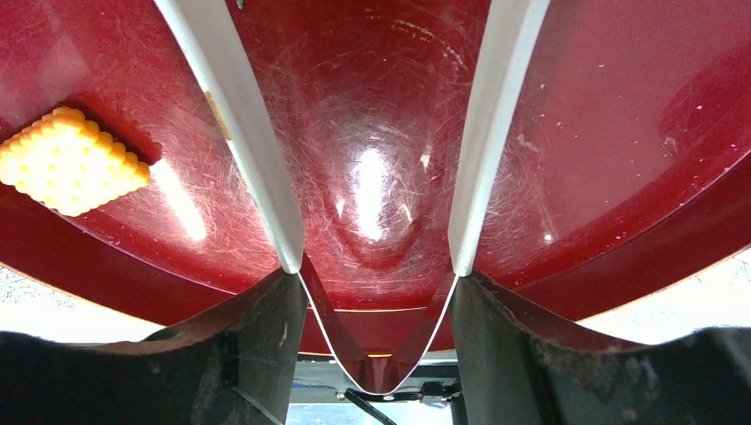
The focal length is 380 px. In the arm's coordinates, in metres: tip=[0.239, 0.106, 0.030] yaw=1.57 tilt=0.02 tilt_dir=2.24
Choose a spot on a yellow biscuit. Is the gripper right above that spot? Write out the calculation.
Yellow biscuit: at (66, 166)
Where the gripper would land: (376, 216)
Offset right in the picture: about -0.103 m
Offset up in the picture: about 0.041 m
Picture right, in the arm's axes = (cos(yaw), sin(yaw)) = (cos(1.57), sin(1.57)) = (0.001, 1.000)
Picture up, in the arm's axes = (-sin(yaw), cos(yaw)) = (-1.000, 0.001)
Move = offset right * picture right + offset up * picture up = -0.103 * (0.001, 1.000) + 0.041 * (-1.000, 0.001) = (-0.041, -0.103) m
New position = tip + move = (0.239, 0.106) + (-0.041, -0.103) = (0.198, 0.003) m
Distance to move = sqrt((-0.041)^2 + (-0.103)^2) = 0.111 m
Lined up (within 0.02 m)? 0.111 >= 0.02, so no
